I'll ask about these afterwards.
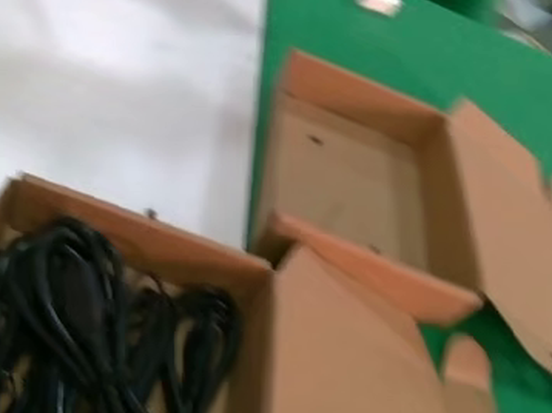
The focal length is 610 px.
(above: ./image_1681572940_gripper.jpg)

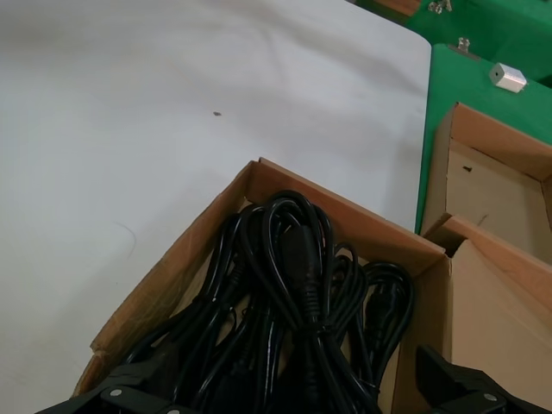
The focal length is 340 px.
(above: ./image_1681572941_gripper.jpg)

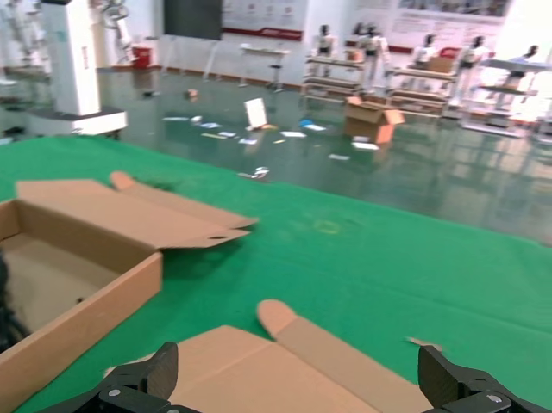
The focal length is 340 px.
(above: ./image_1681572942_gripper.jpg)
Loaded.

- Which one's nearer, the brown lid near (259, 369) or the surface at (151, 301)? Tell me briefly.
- The brown lid near (259, 369) is the nearer one.
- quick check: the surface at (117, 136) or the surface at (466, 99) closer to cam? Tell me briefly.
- Closer: the surface at (117, 136)
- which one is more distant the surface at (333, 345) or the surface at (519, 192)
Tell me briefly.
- The more distant is the surface at (519, 192).
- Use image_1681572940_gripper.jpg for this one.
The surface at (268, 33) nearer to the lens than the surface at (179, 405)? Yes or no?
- No.
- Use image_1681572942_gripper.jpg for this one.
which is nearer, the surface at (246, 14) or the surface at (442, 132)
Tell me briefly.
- The surface at (442, 132), I think.
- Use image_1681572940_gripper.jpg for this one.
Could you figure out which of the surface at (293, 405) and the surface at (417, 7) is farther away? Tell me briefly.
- That would be the surface at (417, 7).
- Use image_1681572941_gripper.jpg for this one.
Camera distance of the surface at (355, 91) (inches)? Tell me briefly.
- It's 20.3 inches away.
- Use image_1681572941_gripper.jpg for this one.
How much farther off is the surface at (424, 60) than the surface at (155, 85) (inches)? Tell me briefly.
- 10.4 inches.
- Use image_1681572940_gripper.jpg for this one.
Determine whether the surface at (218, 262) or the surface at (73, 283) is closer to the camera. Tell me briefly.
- The surface at (73, 283) is in front.
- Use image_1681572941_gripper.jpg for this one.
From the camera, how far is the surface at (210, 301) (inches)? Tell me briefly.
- About 9.0 inches from the camera.
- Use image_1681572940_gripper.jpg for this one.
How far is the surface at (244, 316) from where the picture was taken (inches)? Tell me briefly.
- Roughly 16.9 inches.
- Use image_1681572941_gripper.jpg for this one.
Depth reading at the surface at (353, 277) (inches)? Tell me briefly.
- It's roughly 11.1 inches from the lens.
